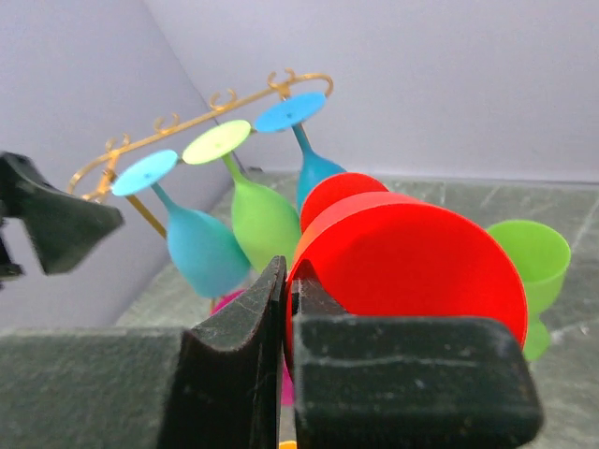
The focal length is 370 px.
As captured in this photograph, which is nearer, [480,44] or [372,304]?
[372,304]

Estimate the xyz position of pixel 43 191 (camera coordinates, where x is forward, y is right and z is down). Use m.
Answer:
(0.254, -0.183, -0.021)

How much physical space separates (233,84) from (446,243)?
771 mm

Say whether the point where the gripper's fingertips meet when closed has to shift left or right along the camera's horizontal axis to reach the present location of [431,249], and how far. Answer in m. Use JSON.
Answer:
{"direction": "right", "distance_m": 0.055}

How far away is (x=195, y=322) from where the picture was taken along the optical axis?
2.197 feet

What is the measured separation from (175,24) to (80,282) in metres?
0.557

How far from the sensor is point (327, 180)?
26.9 centimetres

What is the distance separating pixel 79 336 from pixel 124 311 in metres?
0.854

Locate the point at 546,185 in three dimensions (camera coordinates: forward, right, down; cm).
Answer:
(61.5, 40.4, -6.1)

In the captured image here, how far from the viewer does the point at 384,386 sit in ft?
0.099

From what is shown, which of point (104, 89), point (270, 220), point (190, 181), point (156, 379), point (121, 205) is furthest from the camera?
point (190, 181)

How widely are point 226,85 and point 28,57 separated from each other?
36.1cm

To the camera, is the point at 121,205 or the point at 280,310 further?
the point at 121,205

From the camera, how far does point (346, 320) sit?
0.115 ft

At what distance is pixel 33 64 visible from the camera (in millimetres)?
610

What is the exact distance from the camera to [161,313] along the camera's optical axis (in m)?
0.718

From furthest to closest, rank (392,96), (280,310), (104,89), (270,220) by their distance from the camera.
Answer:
1. (104,89)
2. (392,96)
3. (270,220)
4. (280,310)

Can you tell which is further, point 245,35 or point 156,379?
point 245,35

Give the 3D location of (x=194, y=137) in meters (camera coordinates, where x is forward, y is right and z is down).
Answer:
(0.892, -0.273, -0.204)

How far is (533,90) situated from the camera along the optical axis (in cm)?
53.4

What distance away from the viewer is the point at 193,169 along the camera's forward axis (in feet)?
2.954

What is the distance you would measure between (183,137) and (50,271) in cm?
66.5

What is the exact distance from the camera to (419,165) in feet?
2.426

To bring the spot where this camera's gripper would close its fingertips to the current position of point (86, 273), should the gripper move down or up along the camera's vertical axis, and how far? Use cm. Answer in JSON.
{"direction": "down", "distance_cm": 8.4}

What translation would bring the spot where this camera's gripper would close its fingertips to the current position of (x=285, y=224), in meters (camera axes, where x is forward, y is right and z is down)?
(0.266, -0.020, -0.014)

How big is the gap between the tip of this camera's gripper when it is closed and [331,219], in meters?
0.023

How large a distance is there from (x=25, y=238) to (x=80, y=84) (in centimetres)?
29.3
